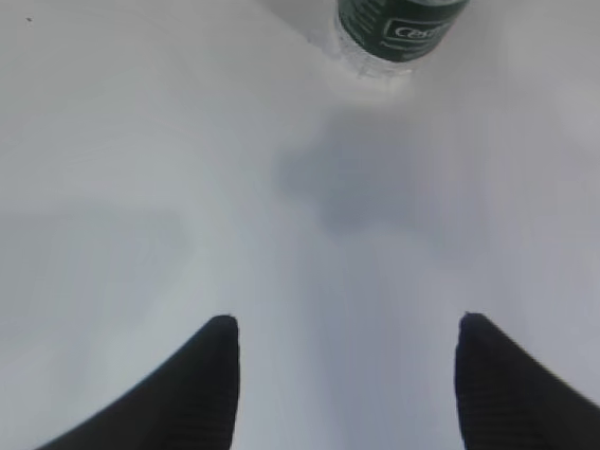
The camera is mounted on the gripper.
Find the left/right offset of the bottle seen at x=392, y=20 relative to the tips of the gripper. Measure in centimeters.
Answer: 1.8 centimeters to the right
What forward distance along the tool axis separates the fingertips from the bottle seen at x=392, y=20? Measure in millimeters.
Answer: 114 millimeters
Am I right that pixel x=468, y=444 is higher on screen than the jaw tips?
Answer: no
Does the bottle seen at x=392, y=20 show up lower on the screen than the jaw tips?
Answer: no
